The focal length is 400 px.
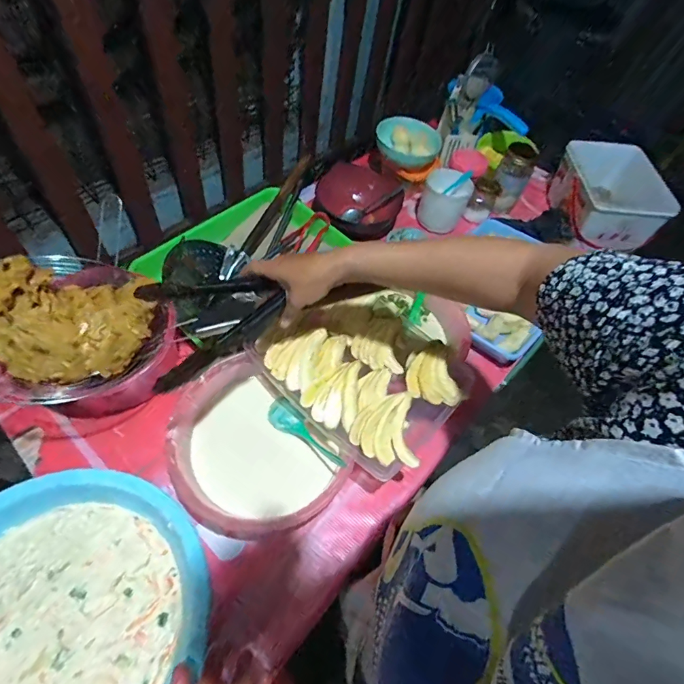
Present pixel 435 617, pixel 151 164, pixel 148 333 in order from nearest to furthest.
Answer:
1. pixel 435 617
2. pixel 148 333
3. pixel 151 164

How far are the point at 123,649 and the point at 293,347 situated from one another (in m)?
0.364

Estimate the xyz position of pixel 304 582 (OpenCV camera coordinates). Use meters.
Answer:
(-0.047, 0.298, 0.490)

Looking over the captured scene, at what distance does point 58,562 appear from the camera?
413 millimetres

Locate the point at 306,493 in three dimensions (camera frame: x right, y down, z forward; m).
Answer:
(-0.049, 0.210, 0.547)

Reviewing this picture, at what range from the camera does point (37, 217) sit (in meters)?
1.004

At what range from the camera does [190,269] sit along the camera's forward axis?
68.1 cm

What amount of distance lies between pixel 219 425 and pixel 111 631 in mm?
240

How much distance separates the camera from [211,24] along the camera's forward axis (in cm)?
103.2

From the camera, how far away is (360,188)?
0.859 meters

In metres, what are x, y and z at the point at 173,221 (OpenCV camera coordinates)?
(-0.541, -0.388, 1.270)

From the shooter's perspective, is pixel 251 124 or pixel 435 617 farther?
pixel 251 124

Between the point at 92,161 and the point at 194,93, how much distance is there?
0.346 m

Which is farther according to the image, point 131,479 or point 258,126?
point 258,126

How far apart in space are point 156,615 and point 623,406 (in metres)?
0.464

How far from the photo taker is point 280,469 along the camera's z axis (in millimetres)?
554

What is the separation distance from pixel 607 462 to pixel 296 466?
425 millimetres

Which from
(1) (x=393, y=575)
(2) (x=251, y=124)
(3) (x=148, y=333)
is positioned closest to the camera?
(1) (x=393, y=575)

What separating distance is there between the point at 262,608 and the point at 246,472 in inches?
6.27

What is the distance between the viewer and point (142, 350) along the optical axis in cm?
53.8

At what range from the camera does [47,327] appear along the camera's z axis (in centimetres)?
46.1

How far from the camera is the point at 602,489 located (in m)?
0.199

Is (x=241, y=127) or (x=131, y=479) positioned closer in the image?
(x=131, y=479)
